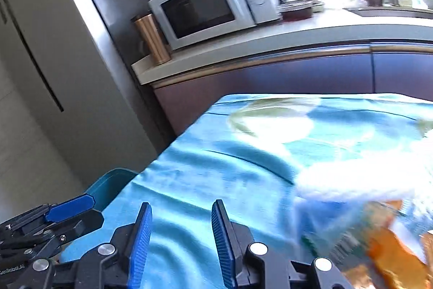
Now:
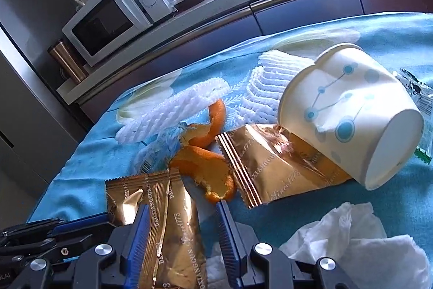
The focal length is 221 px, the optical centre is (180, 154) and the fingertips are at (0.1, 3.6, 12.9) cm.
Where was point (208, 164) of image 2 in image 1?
[403, 258]
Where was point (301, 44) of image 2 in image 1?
out of view
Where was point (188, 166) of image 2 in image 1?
[376, 249]
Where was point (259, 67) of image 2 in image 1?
[423, 144]
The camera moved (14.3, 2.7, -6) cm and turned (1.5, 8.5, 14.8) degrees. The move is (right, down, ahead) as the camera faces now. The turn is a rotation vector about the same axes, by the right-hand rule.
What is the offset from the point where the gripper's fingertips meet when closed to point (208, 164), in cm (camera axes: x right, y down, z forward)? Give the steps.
In image 1: (403, 258)
Lens distortion: too large to triangulate
Estimated depth ≈ 15.7 cm
Right of the camera = (x - centre x) * depth / focal length = (208 - 180) * 15.7 / 221 = 2.0 cm
Down from the camera = (y - centre y) * depth / focal length = (164 - 154) * 15.7 / 221 = 0.7 cm
From the fingertips = (right, down, depth) - fingertips = (2.0, 0.7, 15.7) - (0.1, 3.6, 12.9) = (1.9, -2.9, 2.8) cm
Between the fingers? no
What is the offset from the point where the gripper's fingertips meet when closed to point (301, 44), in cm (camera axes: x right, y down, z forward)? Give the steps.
In image 1: out of view, so can't triangulate
Estimated depth ≈ 22.9 cm
Right of the camera ≈ 15.7 cm
Down from the camera ≈ -14.2 cm
From the fingertips = (right, down, depth) - fingertips = (15.7, -14.2, 22.9) - (0.1, 3.6, 12.9) = (15.6, -17.8, 10.0) cm
Between the fingers? no
